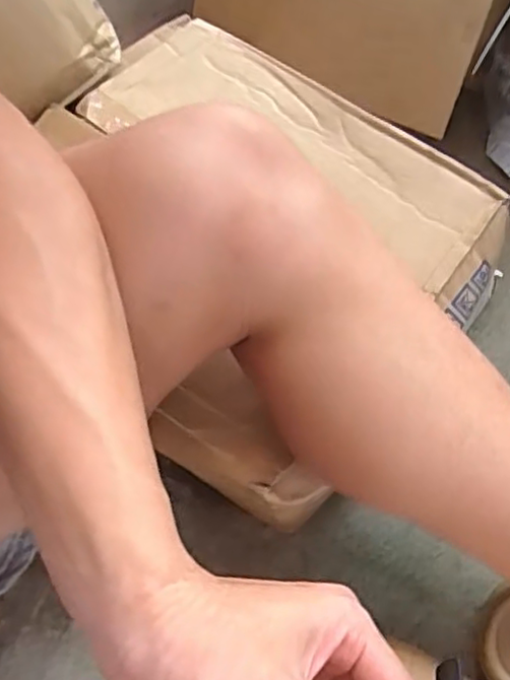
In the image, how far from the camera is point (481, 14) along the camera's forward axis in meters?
0.514

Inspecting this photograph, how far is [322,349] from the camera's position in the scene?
1.137 feet

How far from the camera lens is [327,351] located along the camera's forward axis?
34.7cm

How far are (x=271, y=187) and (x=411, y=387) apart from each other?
12.9 cm

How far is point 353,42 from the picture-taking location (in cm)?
58.5

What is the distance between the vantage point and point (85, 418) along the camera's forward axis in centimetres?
28.6

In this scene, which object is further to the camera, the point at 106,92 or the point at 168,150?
the point at 106,92

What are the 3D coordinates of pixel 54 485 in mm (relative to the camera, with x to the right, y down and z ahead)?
(-78, 58, 281)

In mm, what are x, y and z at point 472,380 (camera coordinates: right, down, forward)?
(126, 23, 366)

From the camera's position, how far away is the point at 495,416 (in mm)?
364

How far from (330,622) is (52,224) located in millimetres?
208

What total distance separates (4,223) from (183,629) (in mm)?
182

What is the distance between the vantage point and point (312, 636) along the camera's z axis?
26.8 centimetres

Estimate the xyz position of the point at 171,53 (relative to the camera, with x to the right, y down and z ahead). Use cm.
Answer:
(-6.4, -23.3, 55.9)

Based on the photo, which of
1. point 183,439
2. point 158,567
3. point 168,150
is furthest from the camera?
point 183,439

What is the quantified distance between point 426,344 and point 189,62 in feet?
1.082

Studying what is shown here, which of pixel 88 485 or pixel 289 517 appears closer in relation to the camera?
pixel 88 485

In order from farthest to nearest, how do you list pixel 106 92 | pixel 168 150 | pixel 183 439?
1. pixel 106 92
2. pixel 183 439
3. pixel 168 150

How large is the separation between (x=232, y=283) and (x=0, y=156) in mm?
114

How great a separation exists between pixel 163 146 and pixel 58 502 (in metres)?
0.168

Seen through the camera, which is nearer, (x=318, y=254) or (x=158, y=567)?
(x=158, y=567)

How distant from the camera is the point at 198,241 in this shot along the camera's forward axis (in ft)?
1.079

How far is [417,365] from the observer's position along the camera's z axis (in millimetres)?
356
